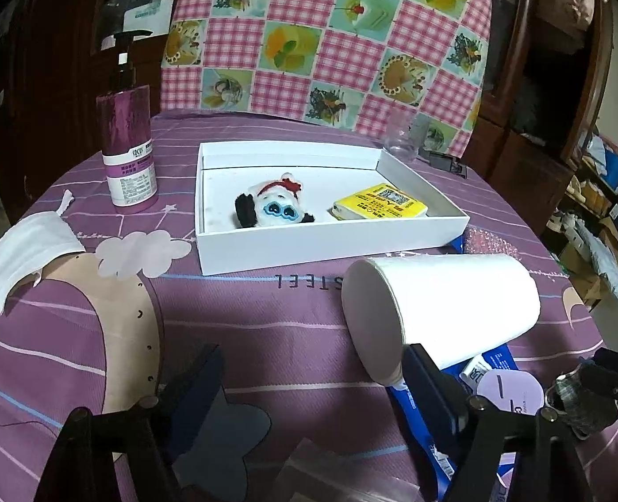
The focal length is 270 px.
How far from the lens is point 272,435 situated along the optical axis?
11.5 centimetres

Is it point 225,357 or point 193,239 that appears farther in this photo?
point 193,239

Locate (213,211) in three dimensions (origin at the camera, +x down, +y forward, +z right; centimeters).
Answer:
(-4.1, 25.8, -9.6)

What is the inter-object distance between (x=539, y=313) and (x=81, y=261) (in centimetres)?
47.3

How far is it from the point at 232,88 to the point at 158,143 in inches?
8.97

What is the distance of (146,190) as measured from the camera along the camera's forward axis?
242 millimetres

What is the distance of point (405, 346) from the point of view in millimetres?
114

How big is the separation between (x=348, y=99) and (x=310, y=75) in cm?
10.0

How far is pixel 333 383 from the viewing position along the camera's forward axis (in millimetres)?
144

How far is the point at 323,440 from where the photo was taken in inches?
4.57

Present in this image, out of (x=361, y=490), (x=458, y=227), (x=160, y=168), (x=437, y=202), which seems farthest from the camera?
(x=160, y=168)

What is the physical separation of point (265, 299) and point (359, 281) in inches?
2.69

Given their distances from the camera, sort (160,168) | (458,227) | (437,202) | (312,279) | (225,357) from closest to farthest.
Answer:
(225,357), (312,279), (458,227), (437,202), (160,168)

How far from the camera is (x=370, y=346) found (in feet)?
0.477

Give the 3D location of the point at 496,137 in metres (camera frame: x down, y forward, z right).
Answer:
(-0.326, 0.566, 0.509)

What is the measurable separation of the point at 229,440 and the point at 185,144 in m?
0.450

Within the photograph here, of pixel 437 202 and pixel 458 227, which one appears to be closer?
pixel 458 227

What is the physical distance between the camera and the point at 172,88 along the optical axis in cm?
50.2

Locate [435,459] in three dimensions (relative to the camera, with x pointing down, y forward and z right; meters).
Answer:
(0.107, 0.098, 0.066)

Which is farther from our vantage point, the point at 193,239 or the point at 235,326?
the point at 193,239

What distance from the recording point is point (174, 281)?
0.184 meters

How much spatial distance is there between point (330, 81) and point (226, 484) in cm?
64.0

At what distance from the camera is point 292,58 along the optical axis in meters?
0.467
